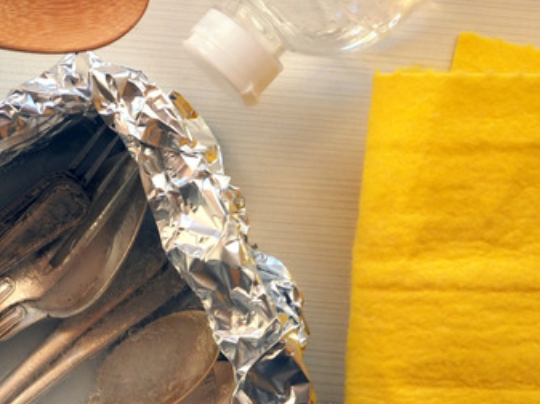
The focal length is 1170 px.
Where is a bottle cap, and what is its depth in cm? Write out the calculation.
Position in the image: (233, 55)
Opposite edges: (196, 24), (266, 85)
Size in the image = √((266 − 196)² + (85 − 24)²) = 93 px
Physical size ≈ 3.5 cm
Depth = focal length × physical size / size in the image = 1170 × 3.5 / 93 = 44.0 cm
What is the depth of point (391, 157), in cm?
42.7
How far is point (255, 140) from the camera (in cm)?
46.6
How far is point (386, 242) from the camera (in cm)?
42.7
